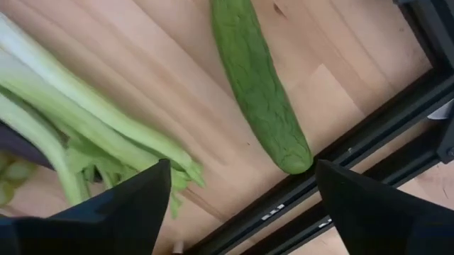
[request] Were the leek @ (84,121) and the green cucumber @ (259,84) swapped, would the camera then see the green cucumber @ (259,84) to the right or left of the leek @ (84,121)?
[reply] Left.
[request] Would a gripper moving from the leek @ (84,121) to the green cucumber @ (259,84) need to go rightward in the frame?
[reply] Yes.
